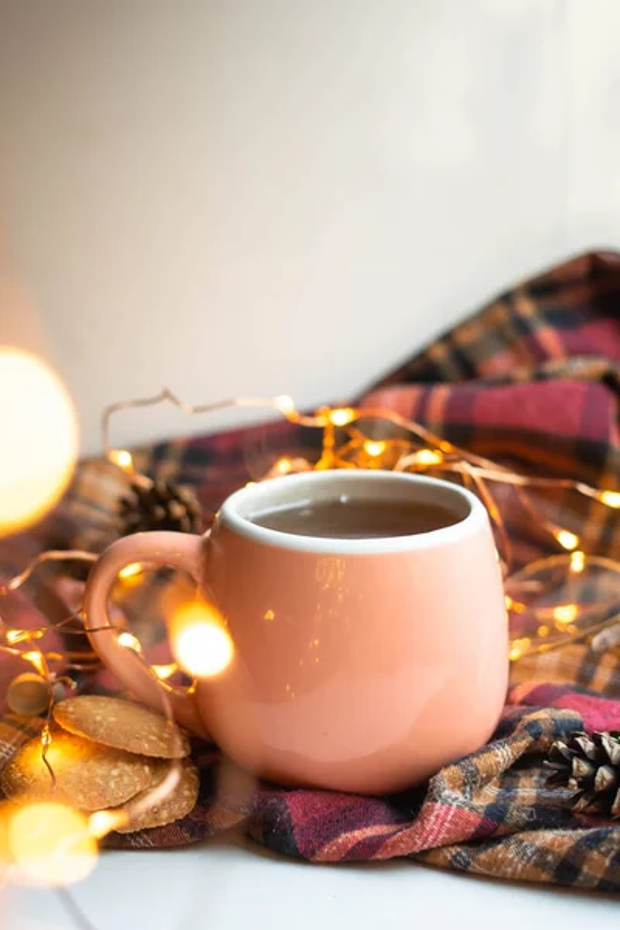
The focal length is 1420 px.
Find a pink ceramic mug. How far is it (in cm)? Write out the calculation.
Location: (337, 634)
Opposite edges: (86, 603), (507, 659)
Size in pixels = √((507 - 86)² + (659 - 603)²) = 425 px
Real size ≈ 12.0 cm
Distance from the camera = focal length × real size / size in pixels = 1420 × 12.0 / 425 = 40.1 cm
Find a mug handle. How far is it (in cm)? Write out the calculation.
Location: (101, 616)
Opposite edges: (135, 533), (146, 702)
Size in pixels = √((146 - 135)² + (702 - 533)²) = 169 px
Real size ≈ 5.1 cm
Distance from the camera = focal length × real size / size in pixels = 1420 × 5.1 / 169 = 42.9 cm
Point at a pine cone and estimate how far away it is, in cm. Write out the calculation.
Location: (158, 507)
Opposite edges: (120, 502), (200, 513)
Size in pixels = √((200 - 120)² + (513 - 502)²) = 81 px
Real size ≈ 3.3 cm
Distance from the camera = focal length × real size / size in pixels = 1420 × 3.3 / 81 = 57.9 cm
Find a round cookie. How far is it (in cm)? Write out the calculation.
Location: (121, 726)
Opposite edges: (56, 706), (188, 746)
Size in pixels = √((188 - 56)² + (746 - 706)²) = 138 px
Real size ≈ 4.0 cm
Distance from the camera = focal length × real size / size in pixels = 1420 × 4.0 / 138 = 41.2 cm
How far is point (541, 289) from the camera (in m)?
0.70
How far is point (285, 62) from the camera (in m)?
0.62
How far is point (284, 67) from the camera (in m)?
0.62
